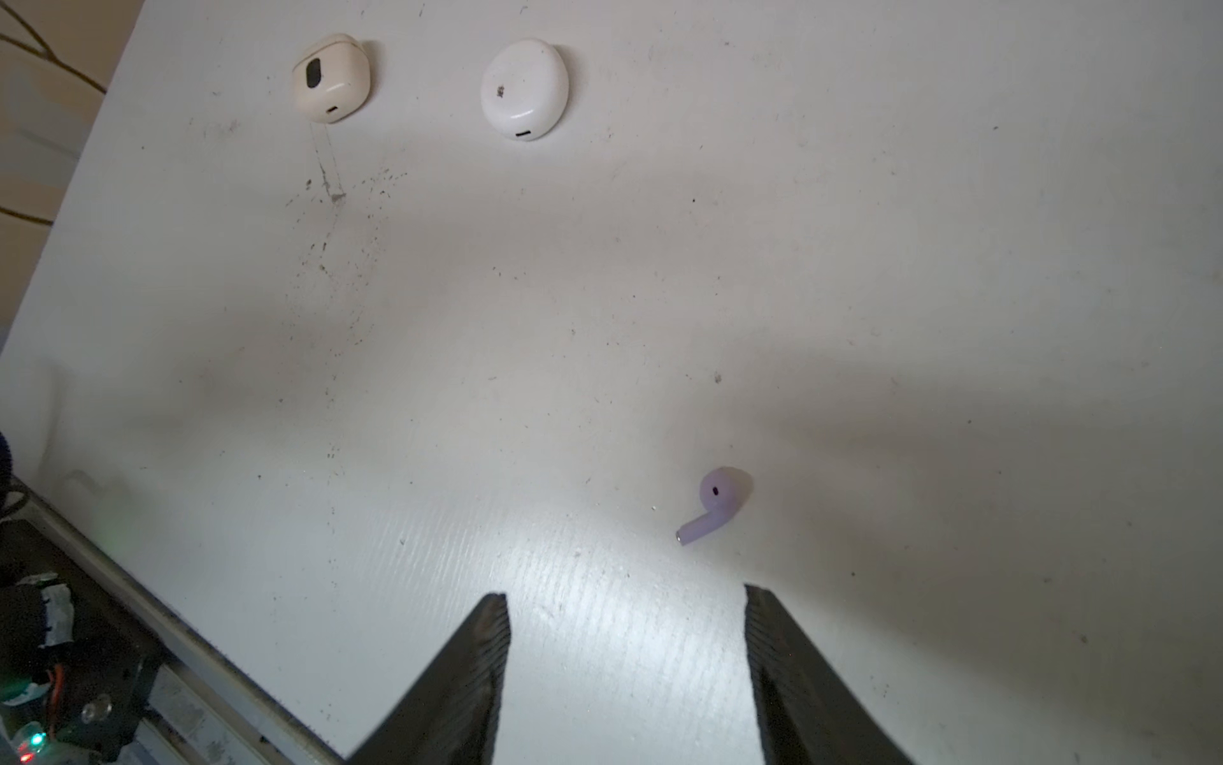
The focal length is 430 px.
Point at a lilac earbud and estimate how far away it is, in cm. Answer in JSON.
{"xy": [720, 492], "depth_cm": 17.7}
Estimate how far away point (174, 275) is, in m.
0.322
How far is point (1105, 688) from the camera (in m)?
0.135
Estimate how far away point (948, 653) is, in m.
0.148
